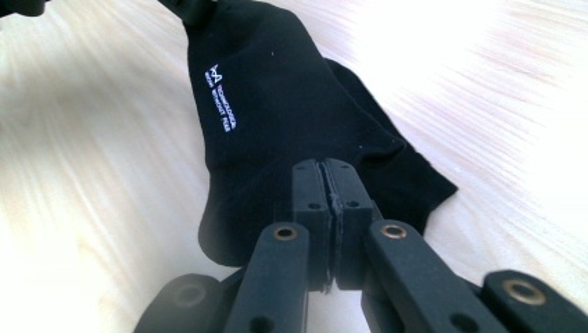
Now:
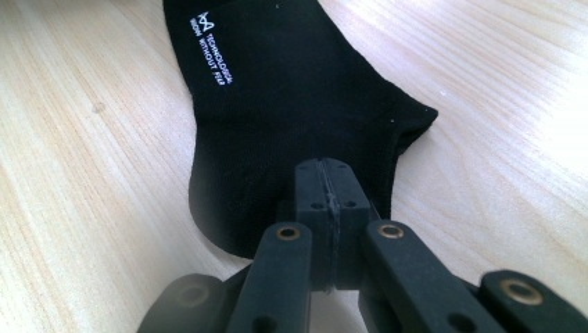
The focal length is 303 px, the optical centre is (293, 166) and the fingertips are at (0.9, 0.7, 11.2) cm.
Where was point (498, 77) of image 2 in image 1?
[500, 154]
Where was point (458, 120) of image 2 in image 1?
[471, 190]
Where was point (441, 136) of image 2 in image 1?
[460, 204]
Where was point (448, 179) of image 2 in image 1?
[468, 238]
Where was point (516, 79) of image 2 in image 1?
[514, 156]
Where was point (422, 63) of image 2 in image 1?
[440, 146]
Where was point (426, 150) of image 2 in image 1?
[449, 215]
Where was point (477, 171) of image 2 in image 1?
[490, 230]
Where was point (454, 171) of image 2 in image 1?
[472, 231]
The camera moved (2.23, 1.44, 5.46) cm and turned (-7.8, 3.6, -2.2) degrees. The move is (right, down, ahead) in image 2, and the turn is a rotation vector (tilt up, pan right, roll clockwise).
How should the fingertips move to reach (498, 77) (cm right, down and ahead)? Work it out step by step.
Same point in image 1: (500, 154)
Lens distortion: small
Without the rotation = (500, 154) rotated by (7.8, -3.6, 2.2) degrees = (477, 121)
Parallax in y = 121 − 77 = 44 px
Pixels from centre = 121 − 166 = -45 px
Depth = (focal length × move down − pixels from centre × move ahead) / parallax = (303 × 1.44 − (-45) × 5.46) / 44 = (436.32 − (-245.7)) / 44 = 682.02 / 44 = 15.5 cm
Right of the camera = (x − centre x) × depth / focal length = (498 − 293) × 15.5 / 303 = 10.5 cm
Down from the camera = (y − centre y) × depth / focal length = (77 − 166) × 15.5 / 303 = -4.6 cm
From the fingertips = (right, down, depth) − fingertips = (10.5, -4.6, 15.5) − (0.9, 0.7, 11.2) = (9.6, -5.3, 4.3) cm
If I closed now, would that point be between the fingertips? no
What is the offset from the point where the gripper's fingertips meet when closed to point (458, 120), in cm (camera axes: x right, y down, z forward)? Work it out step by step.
Same point in image 1: (471, 190)
Lens distortion: small
Without the rotation = (471, 190) rotated by (7.8, -3.6, 2.2) degrees = (446, 155)
Parallax in y = 155 − 120 = 35 px
Pixels from centre = 155 − 166 = -11 px
Depth = (focal length × move down − pixels from centre × move ahead) / parallax = (303 × 1.44 − (-11) × 5.46) / 35 = (436.32 − (-60.06)) / 35 = 496.38 / 35 = 14.2 cm
Right of the camera = (x − centre x) × depth / focal length = (458 − 293) × 14.2 / 303 = 7.7 cm
Down from the camera = (y − centre y) × depth / focal length = (120 − 166) × 14.2 / 303 = -2.2 cm
From the fingertips = (right, down, depth) − fingertips = (7.7, -2.2, 14.2) − (0.9, 0.7, 11.2) = (6.8, -2.9, 3.0) cm
If I closed now, would that point be between the fingertips? no
